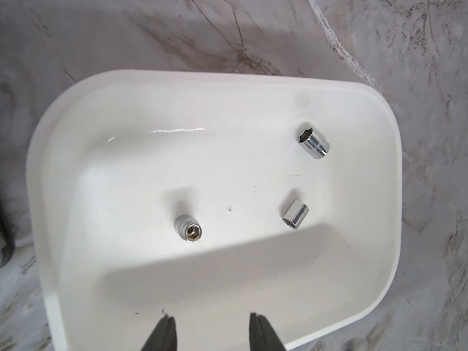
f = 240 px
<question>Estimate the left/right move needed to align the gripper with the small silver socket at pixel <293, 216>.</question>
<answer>7.2 cm right</answer>
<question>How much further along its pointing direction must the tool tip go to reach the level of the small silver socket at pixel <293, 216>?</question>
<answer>12.0 cm</answer>
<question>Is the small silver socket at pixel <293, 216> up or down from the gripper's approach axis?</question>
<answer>down</answer>
